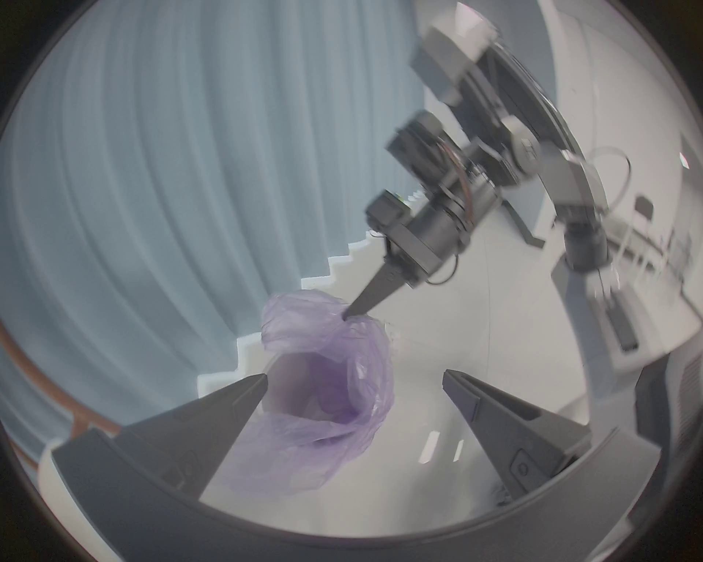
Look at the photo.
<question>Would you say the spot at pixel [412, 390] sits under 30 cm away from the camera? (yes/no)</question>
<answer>no</answer>
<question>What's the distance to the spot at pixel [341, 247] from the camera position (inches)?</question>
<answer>Looks like 40 in.</answer>
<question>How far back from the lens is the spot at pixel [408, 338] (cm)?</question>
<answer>The camera is 64 cm from the spot at pixel [408, 338].</answer>
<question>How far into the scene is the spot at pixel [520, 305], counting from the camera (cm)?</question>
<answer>I'd estimate 70 cm.</answer>
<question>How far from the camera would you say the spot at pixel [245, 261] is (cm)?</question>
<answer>Depth: 53 cm.</answer>
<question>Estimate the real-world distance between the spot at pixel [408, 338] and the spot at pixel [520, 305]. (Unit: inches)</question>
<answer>Close to 24 in.</answer>
